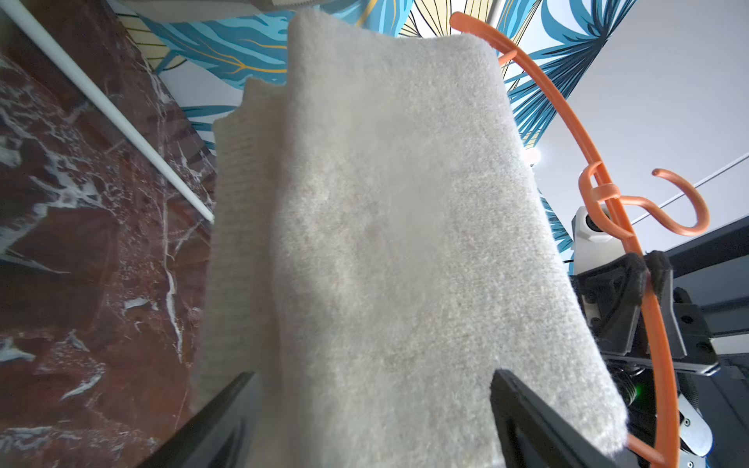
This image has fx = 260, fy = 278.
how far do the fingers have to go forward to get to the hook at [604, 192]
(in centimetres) 12.9 cm
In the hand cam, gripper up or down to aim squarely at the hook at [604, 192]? Up
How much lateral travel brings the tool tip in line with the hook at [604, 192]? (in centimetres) 17.7 cm to the right
